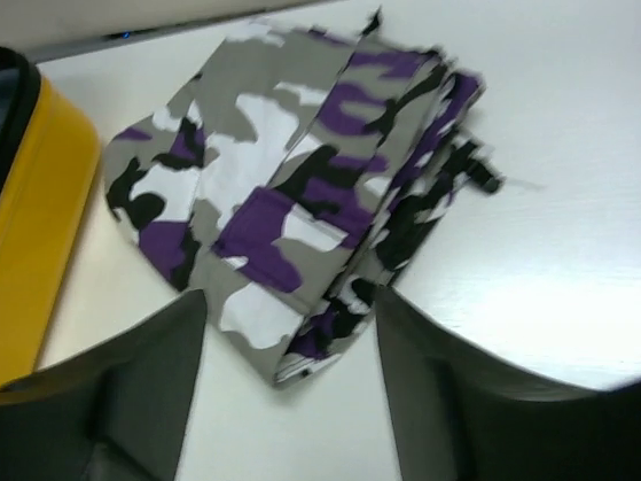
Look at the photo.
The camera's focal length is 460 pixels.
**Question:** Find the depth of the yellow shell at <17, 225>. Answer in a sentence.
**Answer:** The yellow shell at <17, 225> sits 38.3 cm from the camera.

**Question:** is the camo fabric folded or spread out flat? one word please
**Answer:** folded

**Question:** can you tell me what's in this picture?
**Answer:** a piece of camouflage-patterned fabric in grey, white, black and purple lies on a white surface between dark gripper fingers, with part of a yellow and black object at the left.

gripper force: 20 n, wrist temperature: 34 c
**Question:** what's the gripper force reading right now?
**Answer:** 20 n

